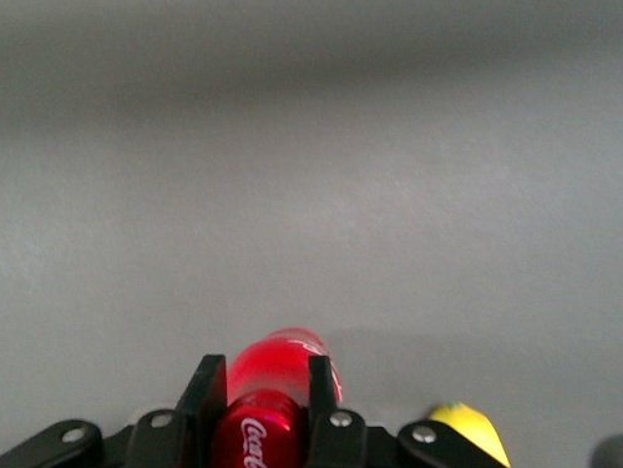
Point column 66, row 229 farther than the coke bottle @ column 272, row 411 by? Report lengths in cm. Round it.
24 cm

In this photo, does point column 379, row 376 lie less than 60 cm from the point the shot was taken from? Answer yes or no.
Yes

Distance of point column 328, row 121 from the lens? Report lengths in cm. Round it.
37 cm

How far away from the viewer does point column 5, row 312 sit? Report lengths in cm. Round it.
36 cm

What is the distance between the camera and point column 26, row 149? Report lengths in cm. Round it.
37 cm

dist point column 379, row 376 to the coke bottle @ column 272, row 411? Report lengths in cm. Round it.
24 cm

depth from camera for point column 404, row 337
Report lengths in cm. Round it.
36 cm

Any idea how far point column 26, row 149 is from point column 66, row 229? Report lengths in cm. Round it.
7 cm

